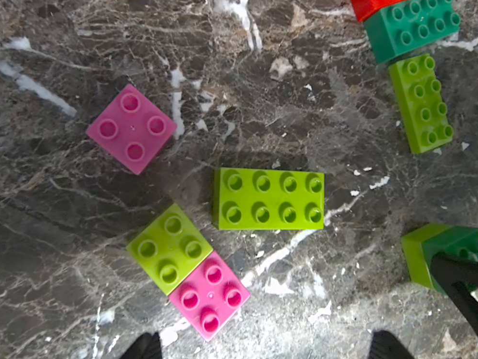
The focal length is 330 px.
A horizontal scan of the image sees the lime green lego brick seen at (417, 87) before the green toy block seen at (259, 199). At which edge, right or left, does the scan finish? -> left
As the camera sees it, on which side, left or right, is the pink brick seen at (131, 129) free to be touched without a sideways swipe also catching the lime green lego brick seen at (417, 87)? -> left
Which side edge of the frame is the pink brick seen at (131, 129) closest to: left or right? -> left
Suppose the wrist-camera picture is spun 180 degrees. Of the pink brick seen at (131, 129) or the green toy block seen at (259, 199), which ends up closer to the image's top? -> the green toy block
